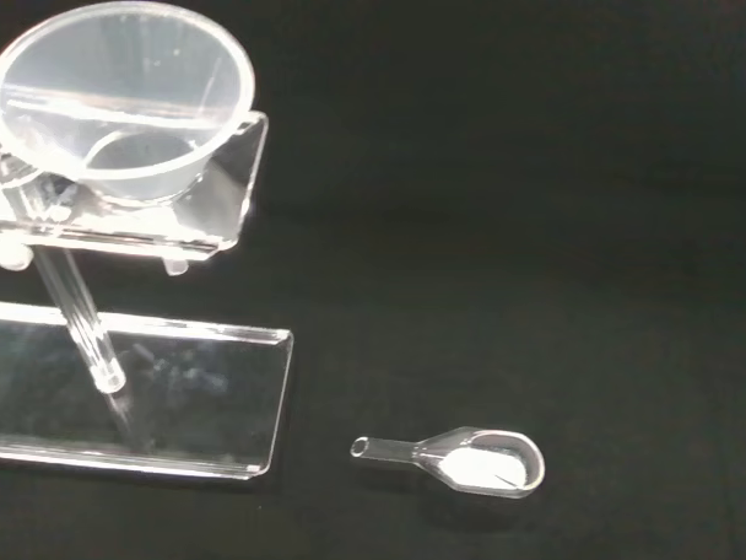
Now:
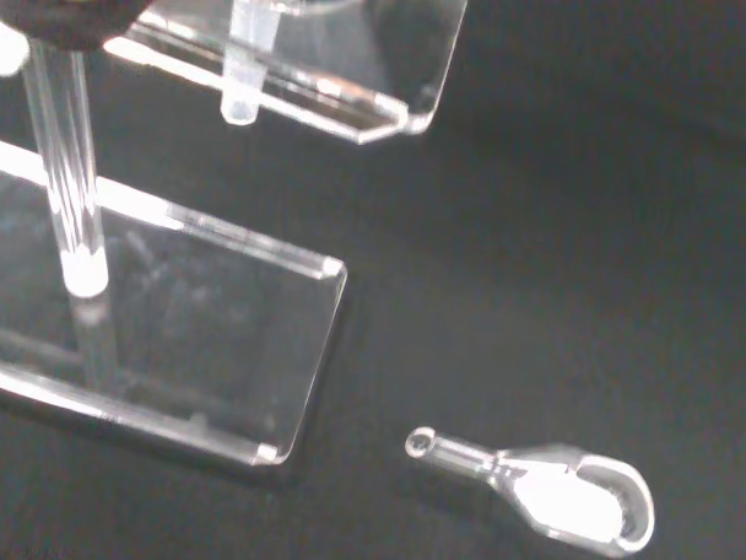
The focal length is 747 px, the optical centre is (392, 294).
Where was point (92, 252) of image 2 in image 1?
[108, 363]
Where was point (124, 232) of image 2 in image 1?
[132, 345]
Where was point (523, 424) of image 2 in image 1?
[440, 416]
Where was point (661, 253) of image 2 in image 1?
[538, 268]
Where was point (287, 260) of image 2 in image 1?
[248, 338]
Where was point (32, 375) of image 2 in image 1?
[86, 451]
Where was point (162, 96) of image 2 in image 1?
hidden
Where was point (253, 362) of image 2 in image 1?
[235, 413]
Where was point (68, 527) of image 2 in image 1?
[124, 546]
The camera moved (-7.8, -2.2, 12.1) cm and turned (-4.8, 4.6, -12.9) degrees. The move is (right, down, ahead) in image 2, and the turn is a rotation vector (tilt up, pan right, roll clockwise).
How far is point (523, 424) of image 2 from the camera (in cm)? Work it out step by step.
Match in image 1: (440, 416)
Lens distortion: small
Corrected for the turn = (440, 416) rotated by (4.8, -4.6, 12.9) degrees = (359, 354)
Shift in x = 359 - 523 = -164 px
Pixels from centre = 359 - 392 = -33 px
Depth = (focal length * move right - pixels from centre * move ahead) / shift = (747 * (-7.8) - (-33) * 12.1) / (-164) = (-5826.6 - (-399.3)) / (-164) = -5427.3 / (-164) = 33.1 cm
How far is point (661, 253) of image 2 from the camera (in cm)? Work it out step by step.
Match in image 1: (538, 268)
Lens distortion: small
Corrected for the turn = (538, 268) rotated by (4.8, -4.6, 12.9) degrees = (487, 233)
Shift in x = 487 - 661 = -174 px
Pixels from centre = 487 - 392 = 95 px
Depth = (focal length * move right - pixels from centre * move ahead) / shift = (747 * (-7.8) - 95 * 12.1) / (-174) = (-5826.6 - 1149.5) / (-174) = -6976.1 / (-174) = 40.1 cm
